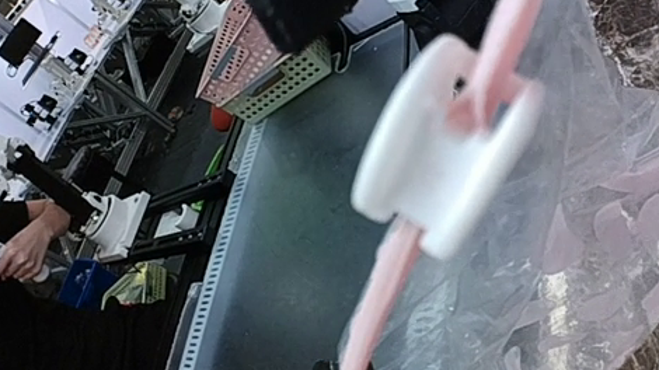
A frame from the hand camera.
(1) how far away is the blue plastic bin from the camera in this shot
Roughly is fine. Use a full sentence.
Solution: In camera coordinates, the blue plastic bin has a depth of 189 centimetres.
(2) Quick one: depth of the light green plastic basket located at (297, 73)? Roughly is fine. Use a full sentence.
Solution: The estimated depth of the light green plastic basket located at (297, 73) from the camera is 77 centimetres.
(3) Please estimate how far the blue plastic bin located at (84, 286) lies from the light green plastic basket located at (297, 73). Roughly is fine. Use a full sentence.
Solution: Measured point to point, the blue plastic bin located at (84, 286) and the light green plastic basket located at (297, 73) are 175 centimetres apart.
